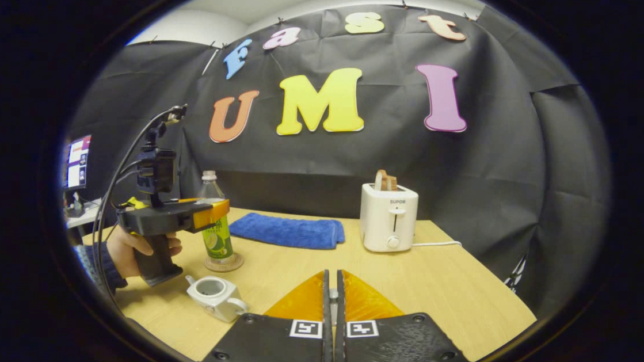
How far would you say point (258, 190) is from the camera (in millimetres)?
738

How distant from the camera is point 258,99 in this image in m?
0.744

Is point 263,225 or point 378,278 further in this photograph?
point 263,225

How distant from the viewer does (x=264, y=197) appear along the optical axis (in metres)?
0.732

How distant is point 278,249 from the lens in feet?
1.389

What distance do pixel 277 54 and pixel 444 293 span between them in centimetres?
119.7

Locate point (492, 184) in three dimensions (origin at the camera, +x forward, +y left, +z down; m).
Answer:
(0.431, -0.577, 0.004)

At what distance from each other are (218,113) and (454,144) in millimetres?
1085

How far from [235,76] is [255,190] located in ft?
2.509

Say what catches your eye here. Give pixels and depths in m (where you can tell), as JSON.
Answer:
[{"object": "folded blue cloth", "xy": [290, 231], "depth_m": 0.510}, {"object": "screen", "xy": [77, 162]}, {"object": "coaster", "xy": [225, 266], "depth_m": 0.309}, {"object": "white toaster", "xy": [389, 225], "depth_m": 0.378}, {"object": "white teapot", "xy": [212, 291]}, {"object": "wooden table", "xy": [454, 289], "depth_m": 0.206}]

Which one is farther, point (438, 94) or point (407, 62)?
point (407, 62)

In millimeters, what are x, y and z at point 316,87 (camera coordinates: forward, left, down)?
(658, 27, -425)

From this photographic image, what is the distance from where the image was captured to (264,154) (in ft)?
2.357

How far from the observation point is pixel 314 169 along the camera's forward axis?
2.151 feet

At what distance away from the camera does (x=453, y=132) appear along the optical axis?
46.9 cm

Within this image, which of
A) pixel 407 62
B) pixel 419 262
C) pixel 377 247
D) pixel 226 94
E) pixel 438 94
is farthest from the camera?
pixel 226 94

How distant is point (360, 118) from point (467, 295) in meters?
0.634

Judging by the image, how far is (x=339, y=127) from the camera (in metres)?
0.625
